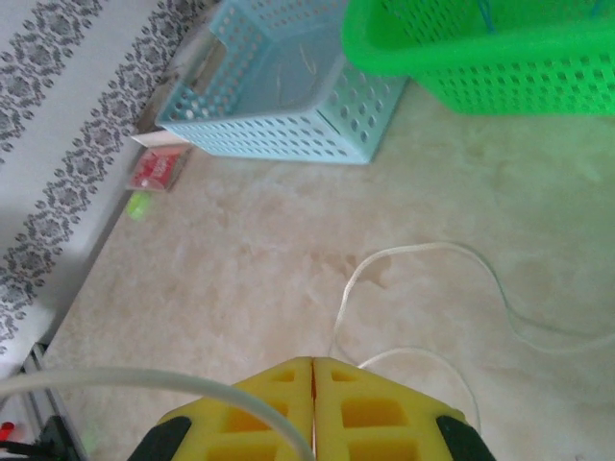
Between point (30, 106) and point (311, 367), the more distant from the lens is point (30, 106).
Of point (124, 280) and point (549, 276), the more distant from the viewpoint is point (124, 280).
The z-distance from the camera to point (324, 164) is 354 mm.
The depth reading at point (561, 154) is 221 mm.
